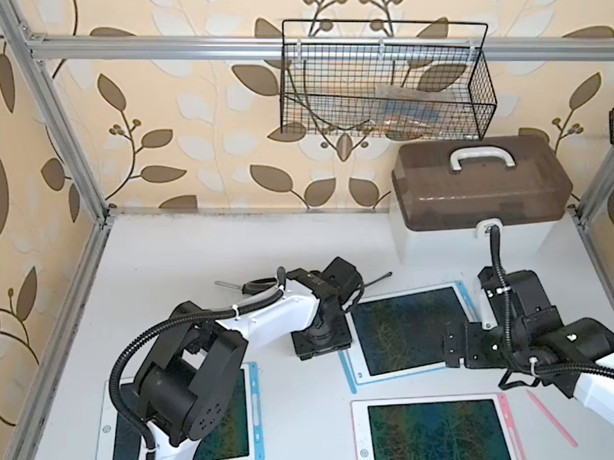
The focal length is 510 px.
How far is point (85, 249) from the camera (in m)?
1.229
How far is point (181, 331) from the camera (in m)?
0.557
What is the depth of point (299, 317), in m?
0.679
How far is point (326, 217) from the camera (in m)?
1.230
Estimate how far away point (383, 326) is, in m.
1.028
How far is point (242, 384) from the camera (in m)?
0.951
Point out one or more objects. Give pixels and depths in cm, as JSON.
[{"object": "pink writing tablet", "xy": [467, 455], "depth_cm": 86.7}]
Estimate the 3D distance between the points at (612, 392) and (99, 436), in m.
0.791
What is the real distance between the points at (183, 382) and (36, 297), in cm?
62.1
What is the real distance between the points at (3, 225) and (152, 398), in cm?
56.0
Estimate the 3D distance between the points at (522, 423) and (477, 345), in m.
0.276
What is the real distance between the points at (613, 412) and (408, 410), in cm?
43.6
